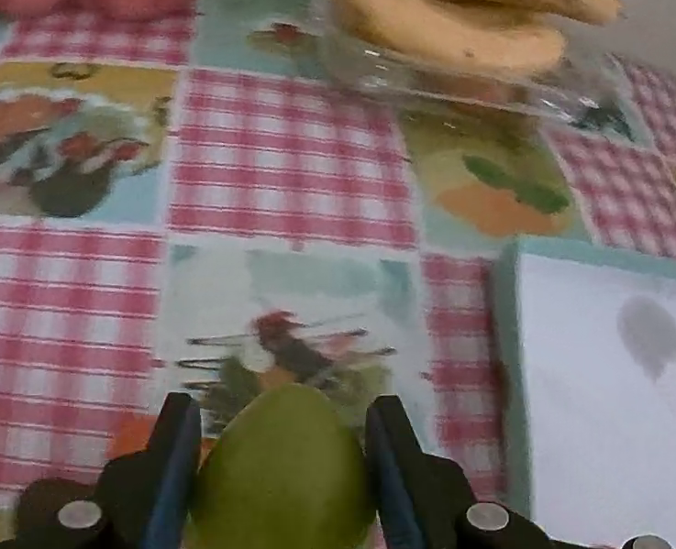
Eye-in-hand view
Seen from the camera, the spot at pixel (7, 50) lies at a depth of 28.6 cm.
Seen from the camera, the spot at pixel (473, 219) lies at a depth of 29.8 cm.
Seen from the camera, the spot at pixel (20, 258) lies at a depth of 22.5 cm.
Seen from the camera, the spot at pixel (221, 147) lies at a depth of 28.1 cm.
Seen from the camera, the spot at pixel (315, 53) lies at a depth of 34.7 cm.
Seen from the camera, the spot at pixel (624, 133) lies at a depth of 40.2 cm.
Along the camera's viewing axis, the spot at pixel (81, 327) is 21.9 cm out.
